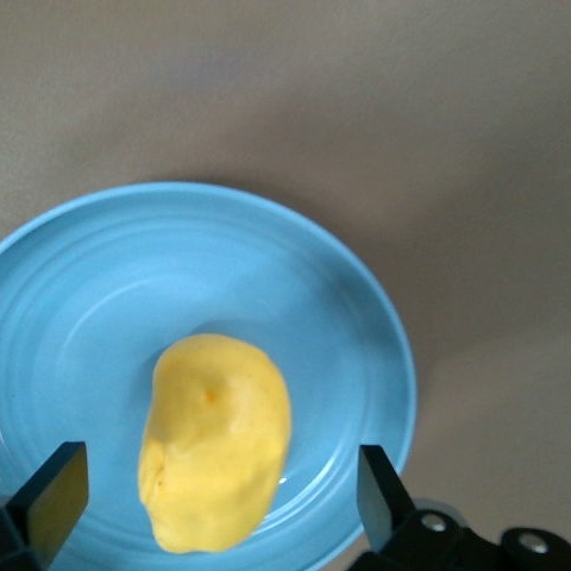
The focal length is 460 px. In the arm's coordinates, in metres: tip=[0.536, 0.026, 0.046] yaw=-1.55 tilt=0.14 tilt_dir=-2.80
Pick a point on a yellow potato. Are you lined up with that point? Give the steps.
Yellow potato: pixel (219, 425)
Going straight down, the gripper lands at: (227, 454)
Error right in the picture ≈ -0.003 m
Error up in the picture ≈ 0.009 m
Picture right, in the arm's axes = (cos(yaw), sin(yaw)) = (cos(-1.55), sin(-1.55)) = (0.021, -1.000)
Picture up, in the arm's axes = (-sin(yaw), cos(yaw)) = (1.000, 0.021)
Move = error right × picture right + error up × picture up = -0.003 × (0.021, -1.000) + 0.009 × (1.000, 0.021) = (0.009, 0.003) m
New position = tip + move = (0.536, 0.026) + (0.009, 0.003) = (0.545, 0.029) m
Length of the move = √(0.009² + 0.003²) = 0.009 m
Lined up (within 0.02 m)? 0.009 < 0.02, so yes
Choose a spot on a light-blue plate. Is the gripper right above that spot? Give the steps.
Light-blue plate: pixel (55, 332)
Going straight down, the gripper lands at: (227, 454)
Error right in the picture ≈ -0.073 m
Error up in the picture ≈ 0.032 m
Picture right, in the arm's axes = (cos(yaw), sin(yaw)) = (cos(-1.55), sin(-1.55)) = (0.021, -1.000)
Picture up, in the arm's axes = (-sin(yaw), cos(yaw)) = (1.000, 0.021)
Move = error right × picture right + error up × picture up = -0.073 × (0.021, -1.000) + 0.032 × (1.000, 0.021) = (0.030, 0.074) m
New position = tip + move = (0.536, 0.026) + (0.030, 0.074) = (0.566, 0.100) m
Length of the move = √(0.030² + 0.074²) = 0.080 m
Lined up (within 0.02 m)? 0.080 ≥ 0.02, so no
